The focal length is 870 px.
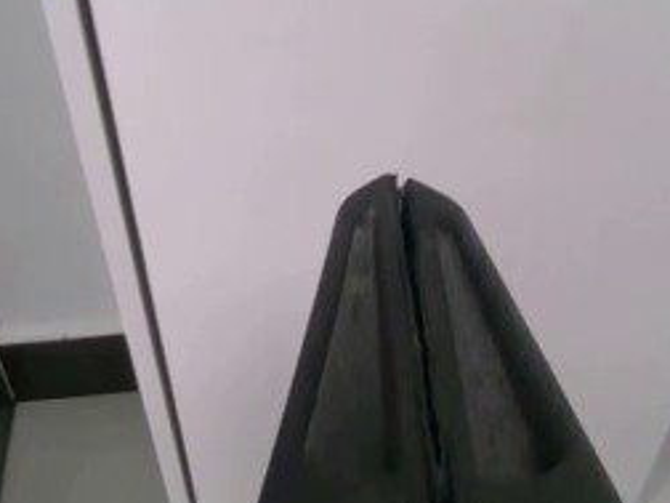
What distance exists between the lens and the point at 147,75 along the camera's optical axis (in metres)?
0.275

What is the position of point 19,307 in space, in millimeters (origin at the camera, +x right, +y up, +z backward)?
(-265, -47, -728)

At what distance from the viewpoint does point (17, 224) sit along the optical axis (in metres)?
0.669

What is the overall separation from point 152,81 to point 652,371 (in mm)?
280

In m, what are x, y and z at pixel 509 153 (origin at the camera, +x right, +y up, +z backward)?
(0.064, 0.036, -0.317)

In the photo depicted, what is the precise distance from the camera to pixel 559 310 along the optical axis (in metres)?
0.380

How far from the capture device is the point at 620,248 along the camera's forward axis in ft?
1.178

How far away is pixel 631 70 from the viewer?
299 millimetres

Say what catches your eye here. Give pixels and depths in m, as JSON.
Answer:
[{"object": "closed door", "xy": [493, 22], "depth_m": 0.279}]

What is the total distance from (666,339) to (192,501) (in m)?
0.252

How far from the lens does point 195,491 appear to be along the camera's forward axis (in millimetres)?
450

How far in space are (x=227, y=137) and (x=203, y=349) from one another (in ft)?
0.360

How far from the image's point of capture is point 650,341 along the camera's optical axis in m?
0.405

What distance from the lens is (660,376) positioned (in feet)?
1.392

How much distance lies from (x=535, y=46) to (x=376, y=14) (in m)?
0.056
